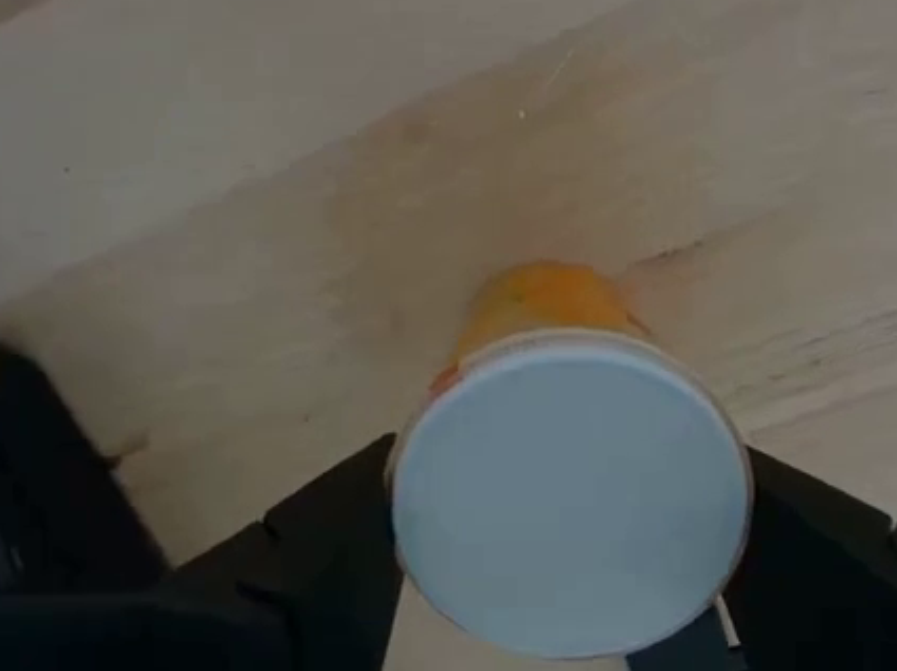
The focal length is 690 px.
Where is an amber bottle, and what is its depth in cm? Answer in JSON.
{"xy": [570, 484], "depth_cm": 7.5}
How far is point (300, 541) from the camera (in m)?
0.07
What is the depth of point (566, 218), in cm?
13.6
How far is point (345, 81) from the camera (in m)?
0.13
